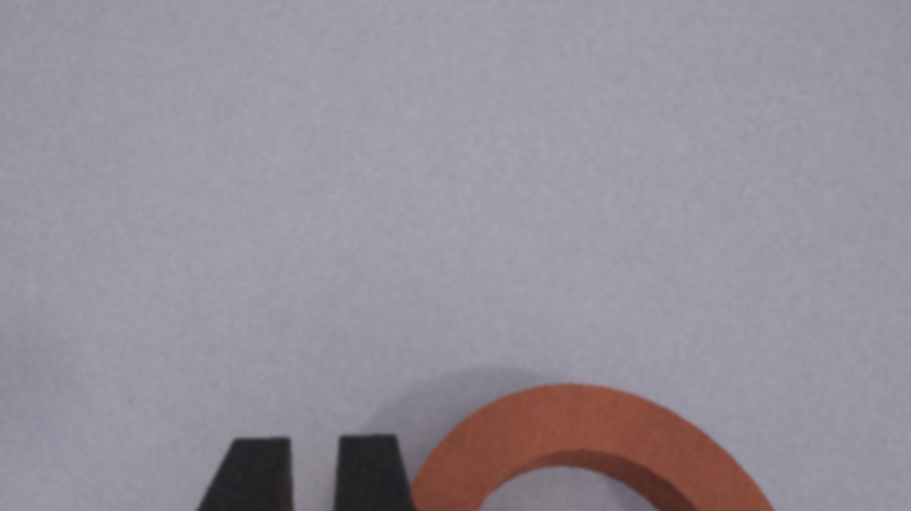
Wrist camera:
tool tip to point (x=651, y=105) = 245 mm
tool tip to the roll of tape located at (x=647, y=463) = 129 mm
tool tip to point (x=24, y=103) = 244 mm
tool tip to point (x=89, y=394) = 148 mm
